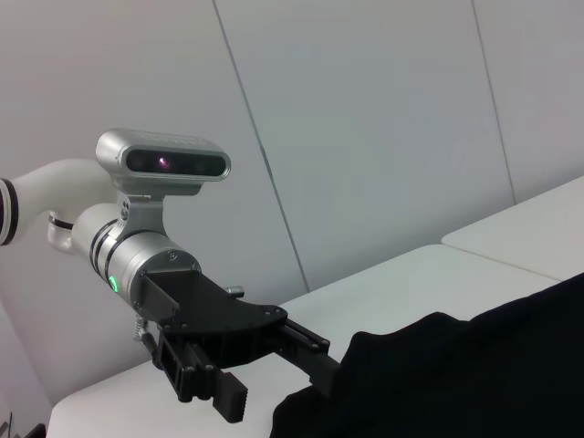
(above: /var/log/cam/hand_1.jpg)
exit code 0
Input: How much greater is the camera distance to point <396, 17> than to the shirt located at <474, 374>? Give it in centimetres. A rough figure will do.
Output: 35 centimeters
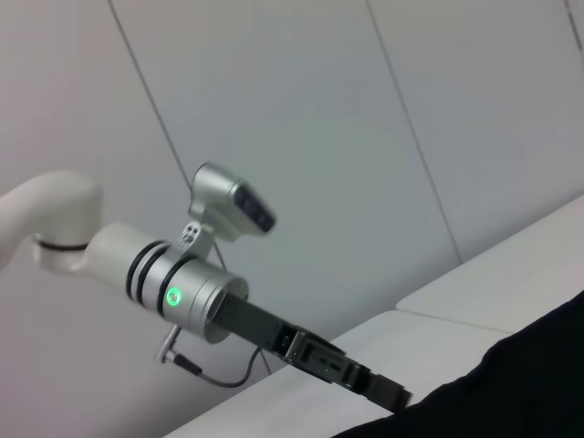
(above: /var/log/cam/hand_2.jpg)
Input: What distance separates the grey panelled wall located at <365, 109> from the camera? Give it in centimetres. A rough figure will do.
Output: 90 centimeters
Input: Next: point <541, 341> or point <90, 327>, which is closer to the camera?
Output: point <541, 341>
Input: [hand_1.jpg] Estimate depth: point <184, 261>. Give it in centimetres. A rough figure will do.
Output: 42 centimeters
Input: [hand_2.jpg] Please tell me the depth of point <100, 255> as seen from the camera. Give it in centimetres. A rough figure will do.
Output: 51 centimeters
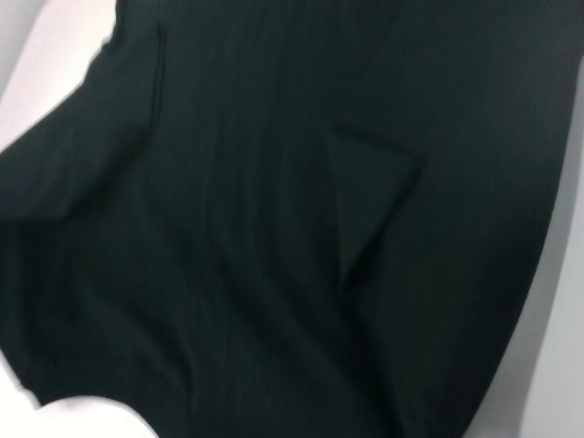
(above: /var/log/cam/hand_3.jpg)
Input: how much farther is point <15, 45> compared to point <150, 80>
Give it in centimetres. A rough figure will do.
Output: 35 centimeters
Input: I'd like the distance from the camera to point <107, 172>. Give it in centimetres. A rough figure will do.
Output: 48 centimeters
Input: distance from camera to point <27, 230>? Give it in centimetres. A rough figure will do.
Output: 52 centimeters
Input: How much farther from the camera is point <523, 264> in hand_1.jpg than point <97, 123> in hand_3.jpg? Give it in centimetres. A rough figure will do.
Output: 18 centimeters
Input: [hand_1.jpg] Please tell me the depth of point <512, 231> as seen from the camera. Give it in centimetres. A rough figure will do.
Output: 80 centimeters
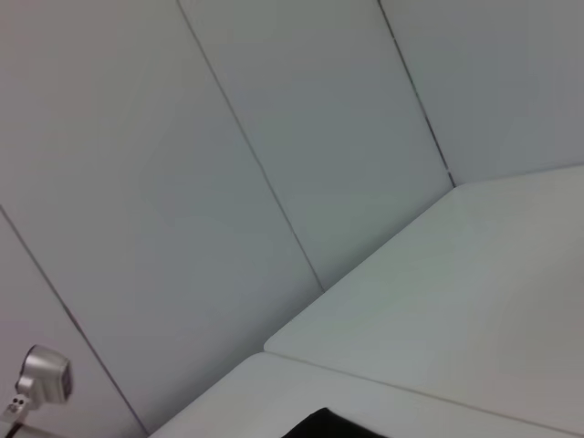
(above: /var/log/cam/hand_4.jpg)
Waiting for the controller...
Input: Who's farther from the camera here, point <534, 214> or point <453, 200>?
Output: point <453, 200>
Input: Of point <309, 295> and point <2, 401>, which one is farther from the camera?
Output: point <309, 295>
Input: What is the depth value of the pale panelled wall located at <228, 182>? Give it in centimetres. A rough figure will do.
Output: 93 centimeters
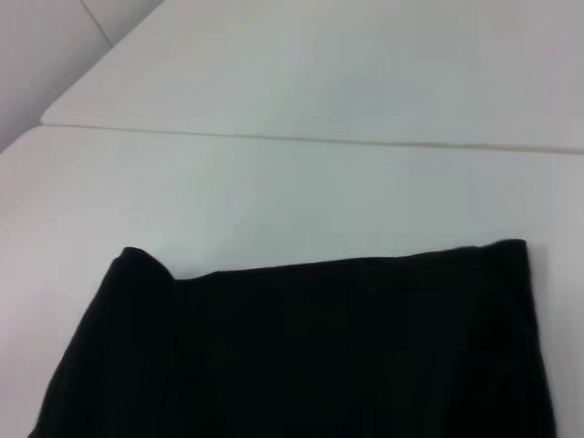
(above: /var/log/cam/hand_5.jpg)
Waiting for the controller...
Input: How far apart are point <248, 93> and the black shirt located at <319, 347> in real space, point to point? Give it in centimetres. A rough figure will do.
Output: 32 centimeters
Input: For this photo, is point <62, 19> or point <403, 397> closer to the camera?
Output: point <403, 397>
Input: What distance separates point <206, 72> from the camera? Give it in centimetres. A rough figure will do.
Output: 61 centimeters
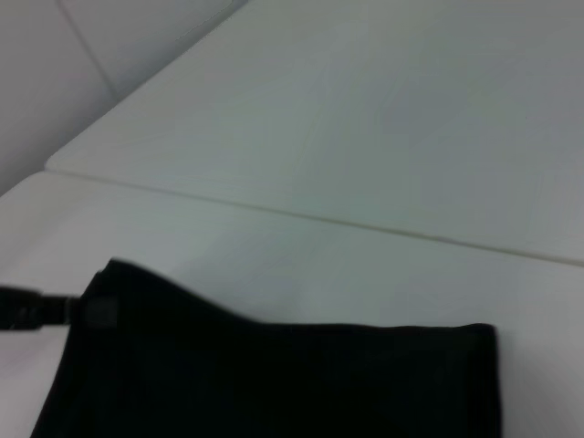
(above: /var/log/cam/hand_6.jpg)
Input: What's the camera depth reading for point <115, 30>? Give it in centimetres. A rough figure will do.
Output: 85 centimeters
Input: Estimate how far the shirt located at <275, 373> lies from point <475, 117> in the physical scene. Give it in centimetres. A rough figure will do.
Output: 30 centimeters
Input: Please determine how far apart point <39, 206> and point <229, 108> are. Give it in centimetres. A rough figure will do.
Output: 25 centimeters
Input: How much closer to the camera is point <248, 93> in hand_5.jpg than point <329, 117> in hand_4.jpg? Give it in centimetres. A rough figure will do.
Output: 49 centimeters
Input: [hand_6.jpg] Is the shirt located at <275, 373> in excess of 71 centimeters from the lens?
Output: no
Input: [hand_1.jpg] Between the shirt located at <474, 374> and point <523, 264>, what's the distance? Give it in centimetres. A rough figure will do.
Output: 25 centimeters
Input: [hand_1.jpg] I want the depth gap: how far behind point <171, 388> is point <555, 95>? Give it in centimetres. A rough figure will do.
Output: 27 centimeters
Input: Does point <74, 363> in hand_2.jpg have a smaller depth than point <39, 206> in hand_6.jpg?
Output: no
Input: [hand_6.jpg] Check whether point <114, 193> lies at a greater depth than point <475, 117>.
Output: yes
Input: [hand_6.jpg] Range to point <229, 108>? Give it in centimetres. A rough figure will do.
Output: 70 centimeters
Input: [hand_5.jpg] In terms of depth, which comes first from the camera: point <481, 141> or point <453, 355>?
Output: point <453, 355>
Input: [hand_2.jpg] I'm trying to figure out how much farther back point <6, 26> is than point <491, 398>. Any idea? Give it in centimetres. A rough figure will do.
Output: 23 centimeters
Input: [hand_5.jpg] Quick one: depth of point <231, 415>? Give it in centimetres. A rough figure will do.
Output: 29 centimeters
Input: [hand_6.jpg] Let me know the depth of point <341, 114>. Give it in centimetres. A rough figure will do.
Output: 58 centimeters
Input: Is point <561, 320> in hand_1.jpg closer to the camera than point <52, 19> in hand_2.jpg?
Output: yes
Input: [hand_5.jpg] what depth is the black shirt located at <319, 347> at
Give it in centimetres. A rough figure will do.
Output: 29 centimeters
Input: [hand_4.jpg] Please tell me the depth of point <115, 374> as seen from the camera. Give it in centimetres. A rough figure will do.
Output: 84 centimeters
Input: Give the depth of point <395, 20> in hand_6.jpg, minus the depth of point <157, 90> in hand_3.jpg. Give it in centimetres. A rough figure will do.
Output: 26 centimeters
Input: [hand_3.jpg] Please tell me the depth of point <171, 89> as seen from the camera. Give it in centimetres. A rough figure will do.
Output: 46 centimeters
